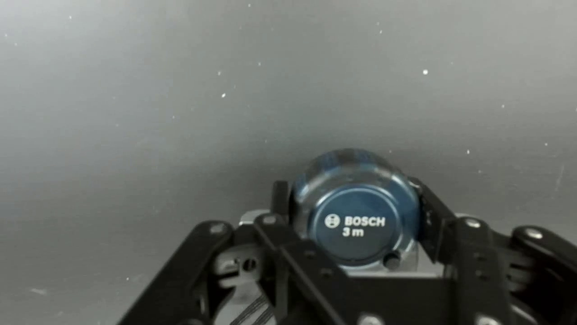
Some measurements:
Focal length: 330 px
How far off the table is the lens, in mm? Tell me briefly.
The camera is 201 mm above the table.
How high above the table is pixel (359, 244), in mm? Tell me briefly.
Relative to the table, the height of pixel (359, 244) is 69 mm.
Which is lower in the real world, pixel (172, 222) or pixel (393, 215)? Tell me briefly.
The one that's lower is pixel (172, 222).
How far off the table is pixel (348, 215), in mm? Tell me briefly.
Pixel (348, 215) is 69 mm above the table.
